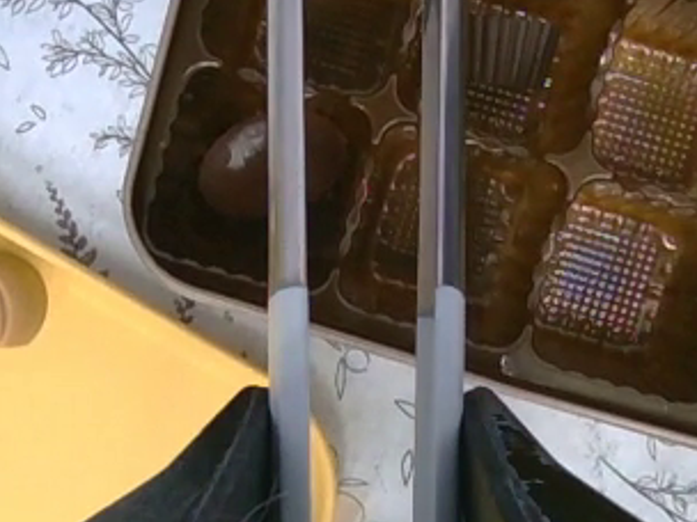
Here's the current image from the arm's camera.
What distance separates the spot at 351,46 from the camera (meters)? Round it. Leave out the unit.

0.22

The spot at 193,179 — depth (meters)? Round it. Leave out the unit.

0.24

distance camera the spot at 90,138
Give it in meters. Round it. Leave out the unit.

0.26

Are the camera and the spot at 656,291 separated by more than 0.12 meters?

yes

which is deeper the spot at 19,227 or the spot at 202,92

spot at 19,227

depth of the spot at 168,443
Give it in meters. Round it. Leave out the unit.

0.27

